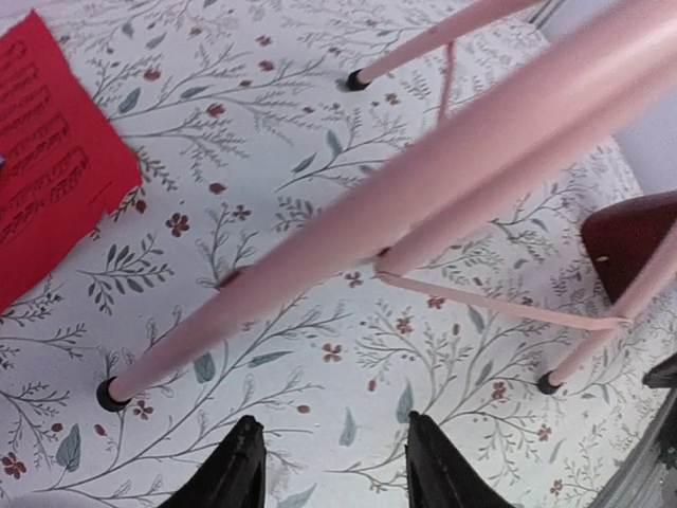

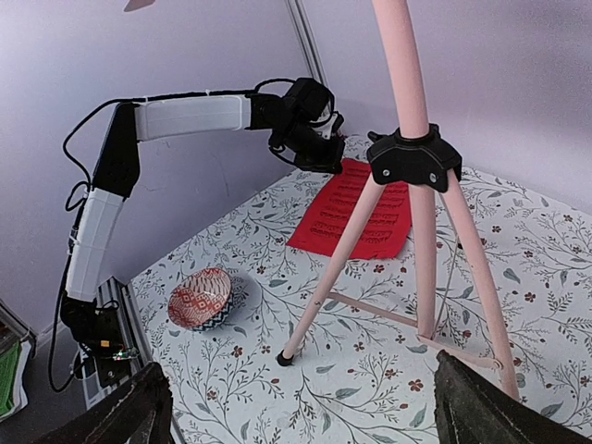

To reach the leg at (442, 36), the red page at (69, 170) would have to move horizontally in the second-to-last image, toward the right.
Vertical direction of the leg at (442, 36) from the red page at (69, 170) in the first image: up
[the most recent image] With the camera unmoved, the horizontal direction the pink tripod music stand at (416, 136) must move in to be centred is left.
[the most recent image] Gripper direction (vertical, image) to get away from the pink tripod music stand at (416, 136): down.
